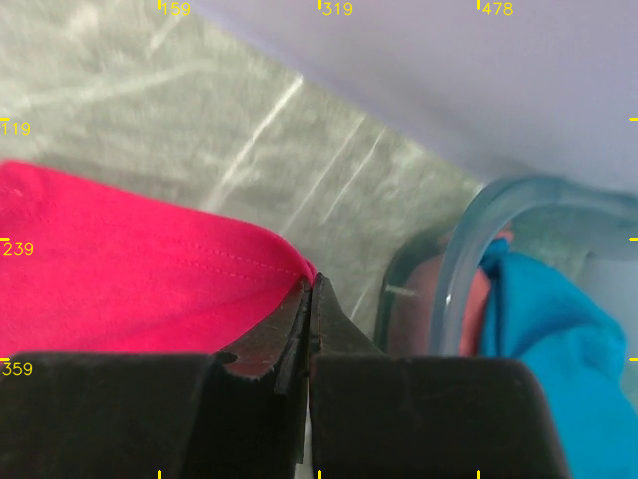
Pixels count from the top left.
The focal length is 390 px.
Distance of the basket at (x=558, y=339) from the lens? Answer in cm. 20.2 cm from the camera.
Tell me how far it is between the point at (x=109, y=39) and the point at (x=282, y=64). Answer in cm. Straight line: 8.6 cm.
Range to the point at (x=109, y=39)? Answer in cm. About 17.8 cm.
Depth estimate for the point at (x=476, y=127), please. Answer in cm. That's 23.3 cm.
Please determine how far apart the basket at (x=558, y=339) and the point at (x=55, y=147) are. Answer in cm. About 25.9 cm apart.
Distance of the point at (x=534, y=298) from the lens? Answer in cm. Roughly 22.3 cm.
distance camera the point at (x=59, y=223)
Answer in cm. That's 17.1 cm.
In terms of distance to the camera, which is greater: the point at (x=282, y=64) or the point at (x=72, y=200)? My answer is the point at (x=282, y=64).
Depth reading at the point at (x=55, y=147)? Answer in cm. Around 17.1 cm.
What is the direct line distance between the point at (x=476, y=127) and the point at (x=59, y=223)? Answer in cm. roughly 22.4 cm
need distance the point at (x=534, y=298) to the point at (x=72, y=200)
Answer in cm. About 24.3 cm.
